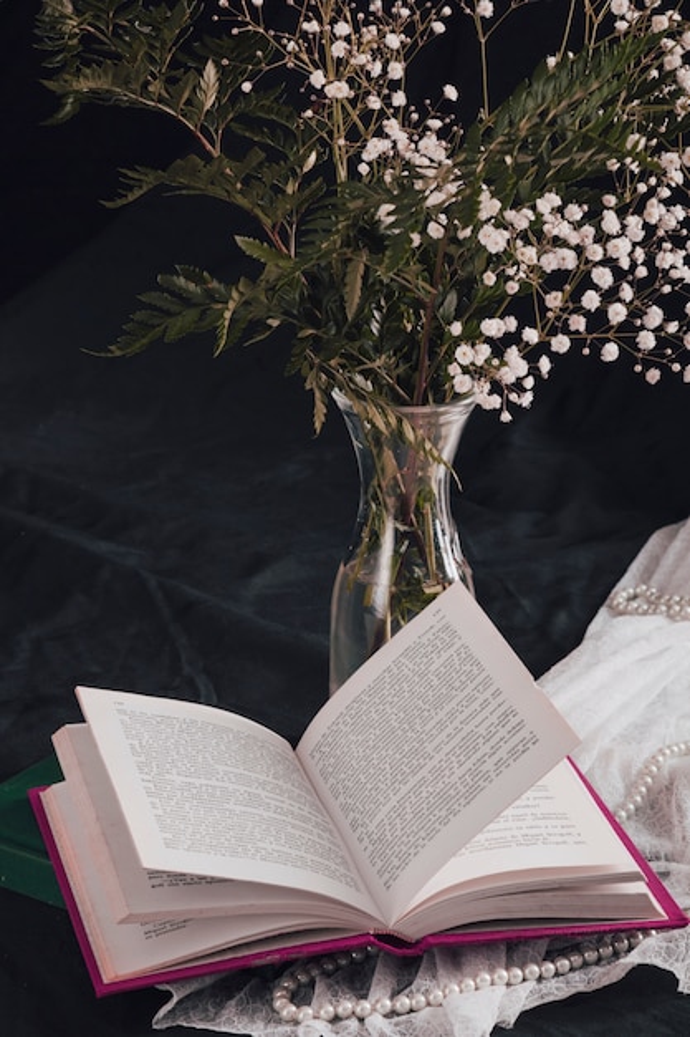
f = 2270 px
Input: How wide is the book page seen at (431, 746) from the gripper's point of view? A rough figure will do.
Output: 13 cm
Input: How wide is the pearl bead necklace seen at (439, 993) from the gripper's point of view? A rough figure will do.
Output: 1 cm
Input: From end to end, how long is the pink book cover? A rough figure will do.
Output: 27 cm
Input: Give the 3D distance separating the clear glass vase seen at (396, 529) and the open book seen at (336, 819). A rough figure will do.
Output: 15 cm
